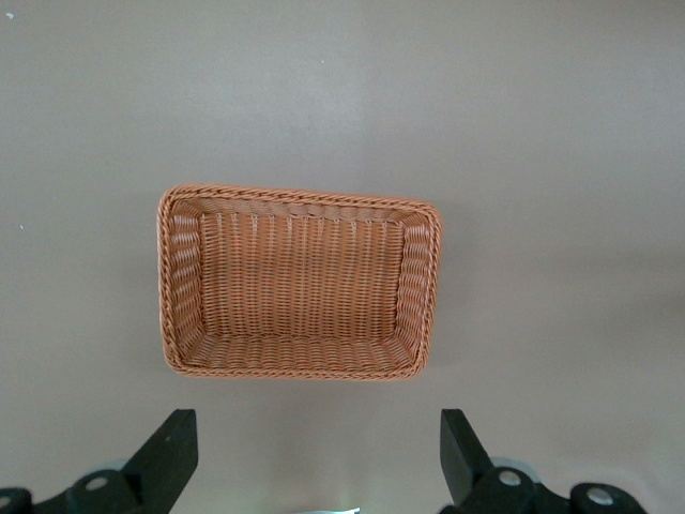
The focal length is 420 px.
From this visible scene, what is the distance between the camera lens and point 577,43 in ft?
1.79

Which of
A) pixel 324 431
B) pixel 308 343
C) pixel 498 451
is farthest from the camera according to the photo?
pixel 498 451

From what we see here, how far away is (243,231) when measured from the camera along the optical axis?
21.64 inches

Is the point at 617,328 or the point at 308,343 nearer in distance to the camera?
the point at 308,343

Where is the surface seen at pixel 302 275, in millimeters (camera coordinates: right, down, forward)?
(-60, 19, 571)

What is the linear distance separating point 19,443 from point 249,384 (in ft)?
1.10

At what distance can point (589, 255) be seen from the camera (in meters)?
0.61

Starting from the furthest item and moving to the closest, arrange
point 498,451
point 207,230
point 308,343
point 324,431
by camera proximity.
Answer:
point 498,451 > point 324,431 > point 308,343 > point 207,230

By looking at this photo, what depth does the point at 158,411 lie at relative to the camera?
597mm

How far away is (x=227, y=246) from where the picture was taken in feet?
1.81

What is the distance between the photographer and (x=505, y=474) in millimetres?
105

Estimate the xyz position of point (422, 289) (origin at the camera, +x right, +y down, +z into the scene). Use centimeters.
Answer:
(10.0, 3.7, 54.6)

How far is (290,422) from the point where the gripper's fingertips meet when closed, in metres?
0.50

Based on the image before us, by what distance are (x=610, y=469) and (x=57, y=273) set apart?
3.010ft

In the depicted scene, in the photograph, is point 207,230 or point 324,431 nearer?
point 207,230

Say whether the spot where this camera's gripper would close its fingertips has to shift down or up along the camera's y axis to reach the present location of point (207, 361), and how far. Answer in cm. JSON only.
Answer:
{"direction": "down", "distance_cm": 6.7}

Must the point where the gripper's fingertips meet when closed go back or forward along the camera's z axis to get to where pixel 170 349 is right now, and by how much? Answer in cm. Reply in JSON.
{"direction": "forward", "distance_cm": 35.0}

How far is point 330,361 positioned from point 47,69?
19.60 inches

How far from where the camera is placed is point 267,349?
567 millimetres

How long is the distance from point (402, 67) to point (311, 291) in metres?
0.32

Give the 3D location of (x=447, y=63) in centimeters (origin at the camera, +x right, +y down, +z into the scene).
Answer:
(13.2, -25.6, 53.4)

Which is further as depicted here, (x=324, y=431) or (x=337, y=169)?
(x=324, y=431)

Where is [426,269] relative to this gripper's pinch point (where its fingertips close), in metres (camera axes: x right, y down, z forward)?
(0.114, -0.052, 0.372)

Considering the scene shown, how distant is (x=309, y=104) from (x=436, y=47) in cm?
17.8

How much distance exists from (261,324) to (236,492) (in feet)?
0.92

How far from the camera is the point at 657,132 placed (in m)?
0.58

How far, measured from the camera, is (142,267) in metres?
0.55
